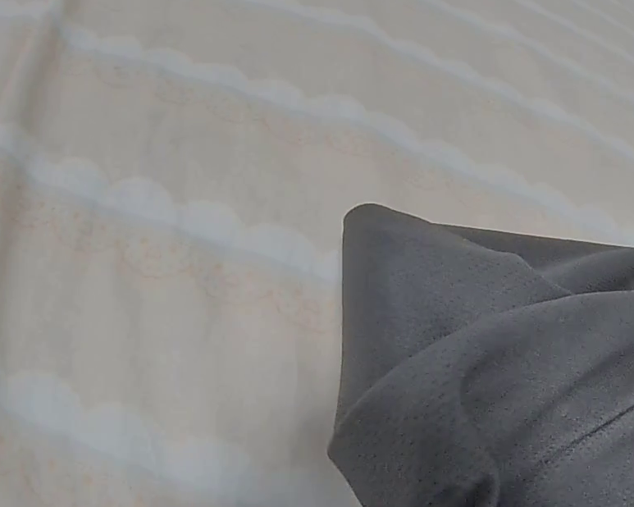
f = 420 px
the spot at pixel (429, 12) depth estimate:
25.6 centimetres
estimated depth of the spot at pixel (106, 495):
10.5 centimetres
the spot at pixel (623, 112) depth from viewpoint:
24.3 centimetres
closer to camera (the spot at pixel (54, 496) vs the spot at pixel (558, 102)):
the spot at pixel (54, 496)
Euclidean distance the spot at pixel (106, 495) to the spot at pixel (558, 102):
29.2 centimetres
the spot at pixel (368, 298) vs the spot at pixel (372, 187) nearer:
the spot at pixel (368, 298)
